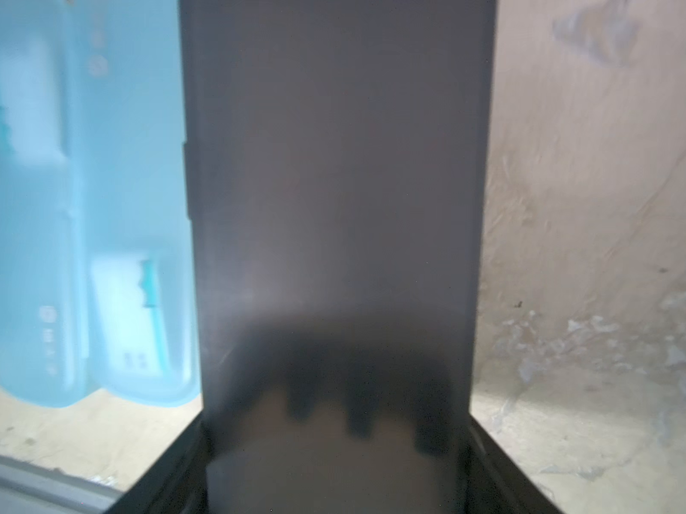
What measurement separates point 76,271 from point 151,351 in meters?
0.061

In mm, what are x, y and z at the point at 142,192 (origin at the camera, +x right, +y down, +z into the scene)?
(-102, -31, 144)

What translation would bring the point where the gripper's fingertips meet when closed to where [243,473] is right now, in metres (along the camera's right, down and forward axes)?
(-0.023, 0.001, -0.023)

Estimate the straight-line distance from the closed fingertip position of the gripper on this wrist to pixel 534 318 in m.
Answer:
0.098

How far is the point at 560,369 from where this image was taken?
0.132 metres

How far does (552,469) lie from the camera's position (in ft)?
0.448

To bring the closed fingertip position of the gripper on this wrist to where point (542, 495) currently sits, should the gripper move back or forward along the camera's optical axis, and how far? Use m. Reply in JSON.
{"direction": "back", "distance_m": 0.034}

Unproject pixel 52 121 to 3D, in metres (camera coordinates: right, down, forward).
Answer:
(-0.156, -0.068, 0.151)

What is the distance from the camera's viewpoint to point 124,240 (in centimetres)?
14.8

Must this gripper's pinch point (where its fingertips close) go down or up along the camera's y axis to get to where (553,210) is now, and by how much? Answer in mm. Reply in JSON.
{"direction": "up", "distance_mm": 69}

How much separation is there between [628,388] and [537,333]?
0.042m

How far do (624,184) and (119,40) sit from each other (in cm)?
23.8

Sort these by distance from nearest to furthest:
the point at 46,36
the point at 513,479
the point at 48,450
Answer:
the point at 513,479
the point at 46,36
the point at 48,450

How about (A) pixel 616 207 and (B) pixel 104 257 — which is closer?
(A) pixel 616 207

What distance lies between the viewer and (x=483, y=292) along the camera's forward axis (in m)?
0.135

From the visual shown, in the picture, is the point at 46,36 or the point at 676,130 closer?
the point at 676,130

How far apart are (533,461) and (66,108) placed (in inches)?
11.31

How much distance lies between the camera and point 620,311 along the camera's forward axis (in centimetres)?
12.6

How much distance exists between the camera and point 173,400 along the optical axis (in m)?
0.154

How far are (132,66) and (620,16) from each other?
21.5 cm

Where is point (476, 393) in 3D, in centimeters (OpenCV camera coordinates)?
(6.3, 6.1, 14.0)

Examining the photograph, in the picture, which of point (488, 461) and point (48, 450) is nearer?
point (488, 461)

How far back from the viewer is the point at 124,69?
5.50 inches

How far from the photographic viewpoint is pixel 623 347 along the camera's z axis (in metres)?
0.127

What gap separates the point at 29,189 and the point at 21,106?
42mm

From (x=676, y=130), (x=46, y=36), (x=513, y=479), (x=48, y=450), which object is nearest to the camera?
(x=513, y=479)

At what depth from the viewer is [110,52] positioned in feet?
0.460
